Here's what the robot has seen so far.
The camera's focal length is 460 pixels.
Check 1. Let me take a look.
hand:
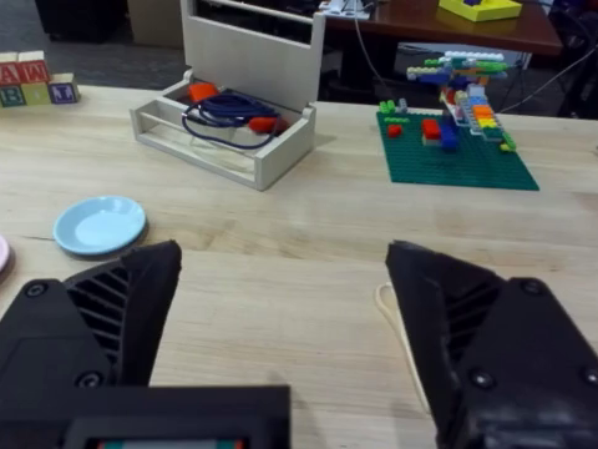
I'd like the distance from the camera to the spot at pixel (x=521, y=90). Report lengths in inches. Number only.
108.0
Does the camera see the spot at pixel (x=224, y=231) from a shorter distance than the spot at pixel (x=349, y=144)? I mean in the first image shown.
yes
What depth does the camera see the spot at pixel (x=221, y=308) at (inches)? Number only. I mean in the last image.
13.9
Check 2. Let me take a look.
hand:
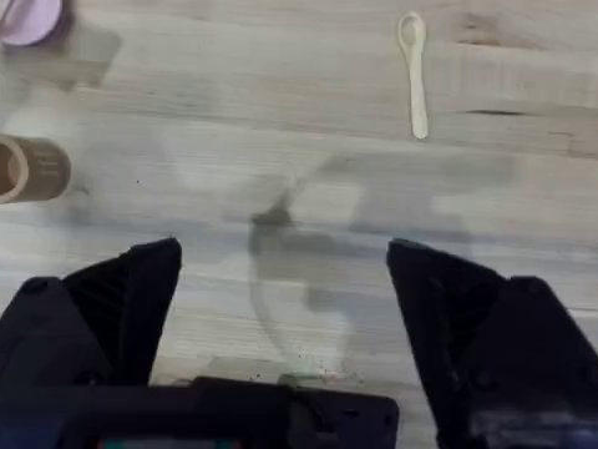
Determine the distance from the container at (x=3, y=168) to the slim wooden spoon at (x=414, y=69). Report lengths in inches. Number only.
14.9
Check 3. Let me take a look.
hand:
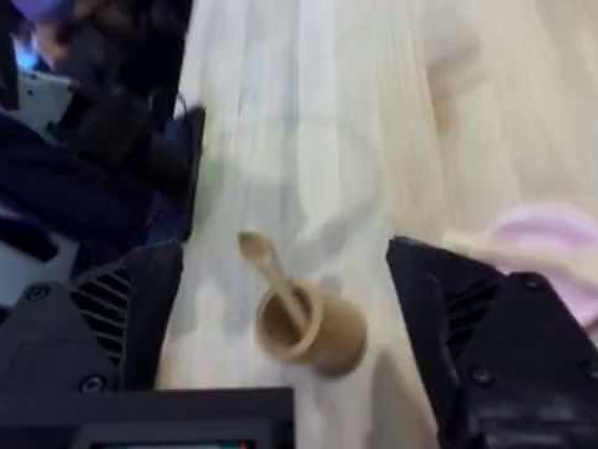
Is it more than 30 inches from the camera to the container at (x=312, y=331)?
no
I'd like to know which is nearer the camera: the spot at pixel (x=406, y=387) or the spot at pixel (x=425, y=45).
spot at pixel (x=406, y=387)
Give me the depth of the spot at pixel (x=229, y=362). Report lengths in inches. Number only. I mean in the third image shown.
16.0
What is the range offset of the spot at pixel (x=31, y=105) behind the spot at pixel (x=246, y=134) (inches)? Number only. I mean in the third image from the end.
3.6
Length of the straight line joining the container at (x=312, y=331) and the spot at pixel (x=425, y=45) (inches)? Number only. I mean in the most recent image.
10.7
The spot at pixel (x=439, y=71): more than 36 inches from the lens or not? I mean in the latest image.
no
